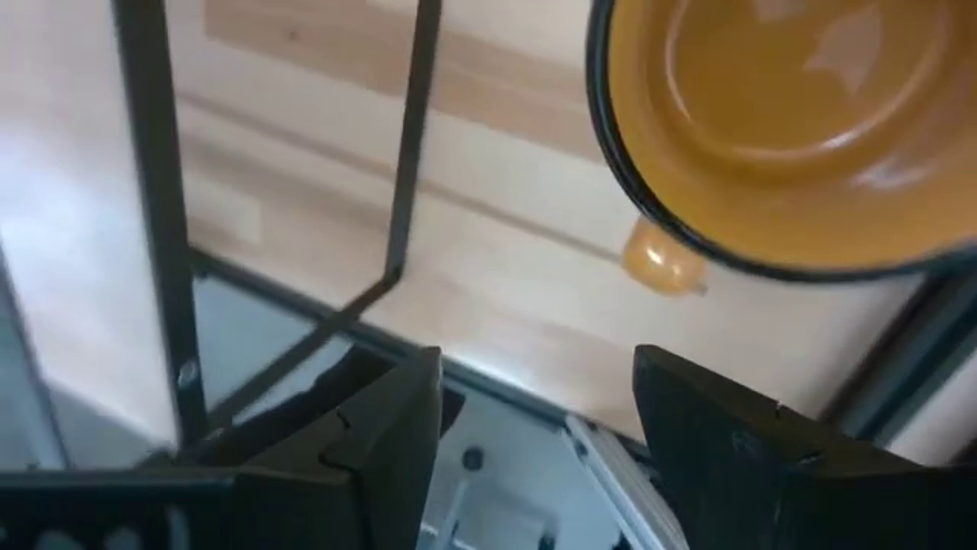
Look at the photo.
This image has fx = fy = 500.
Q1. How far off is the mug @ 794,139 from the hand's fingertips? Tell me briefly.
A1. The distance separating the mug @ 794,139 from the fingertips is 15.5 centimeters.

